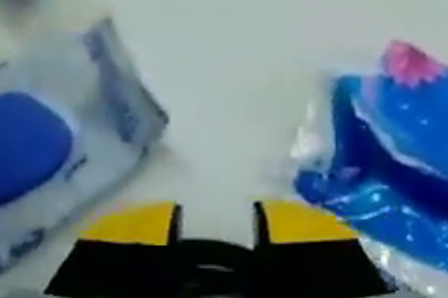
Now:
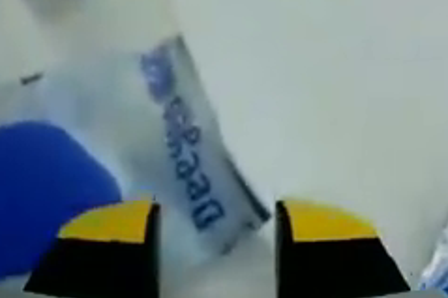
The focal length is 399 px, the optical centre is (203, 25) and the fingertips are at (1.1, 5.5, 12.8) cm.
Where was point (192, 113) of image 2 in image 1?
[116, 65]
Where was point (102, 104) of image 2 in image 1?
[55, 71]
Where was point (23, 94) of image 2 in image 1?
out of view
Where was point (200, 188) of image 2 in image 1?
[123, 110]
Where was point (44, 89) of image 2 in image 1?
[11, 70]
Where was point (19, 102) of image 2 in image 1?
out of view
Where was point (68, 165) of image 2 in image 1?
[35, 121]
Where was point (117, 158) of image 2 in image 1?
[69, 108]
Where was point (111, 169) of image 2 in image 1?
[66, 117]
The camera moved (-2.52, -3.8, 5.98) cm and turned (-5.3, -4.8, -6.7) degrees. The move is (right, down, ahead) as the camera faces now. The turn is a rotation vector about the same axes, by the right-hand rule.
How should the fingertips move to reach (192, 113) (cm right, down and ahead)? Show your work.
In image 1: (116, 65)
Lens distortion: small
Corrected for the turn = (116, 65) rotated by (5.3, 4.8, 6.7) degrees = (149, 19)
Disparity in y = 19 - 113 = -94 px
Pixels from centre = 19 - 25 = -6 px
Depth = (focal length * move down - pixels from centre * move ahead) / disparity = (399 * (-3.8) - (-6) * 5.98) / (-94) = (-1516.2 - (-35.88)) / (-94) = -1480.32 / (-94) = 15.7 cm
Right of the camera = (x - centre x) * depth / focal length = (192 - 203) * 15.7 / 399 = -0.4 cm
Down from the camera = (y - centre y) * depth / focal length = (113 - 25) * 15.7 / 399 = 3.5 cm
From the fingertips = (right, down, depth) - fingertips = (-0.4, 3.5, 15.7) - (1.1, 5.5, 12.8) = (-1.5, -2.0, 2.9) cm
If I closed now, would that point be between the fingertips? no
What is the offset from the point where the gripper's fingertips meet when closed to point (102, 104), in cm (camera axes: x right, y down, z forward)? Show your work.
In image 1: (55, 71)
Lens distortion: small
Corrected for the turn = (55, 71) rotated by (5.3, 4.8, 6.7) degrees = (90, 18)
Disparity in y = 18 - 104 = -86 px
Pixels from centre = 18 - 25 = -7 px
Depth = (focal length * move down - pixels from centre * move ahead) / disparity = (399 * (-3.8) - (-7) * 5.98) / (-86) = (-1516.2 - (-41.86)) / (-86) = -1474.34 / (-86) = 17.1 cm
Right of the camera: about -4.5 cm
Down from the camera: about 3.5 cm
From the fingertips = (right, down, depth) - fingertips = (-4.5, 3.5, 17.1) - (1.1, 5.5, 12.8) = (-5.6, -2.0, 4.3) cm
If I closed now, would that point be between the fingertips? no
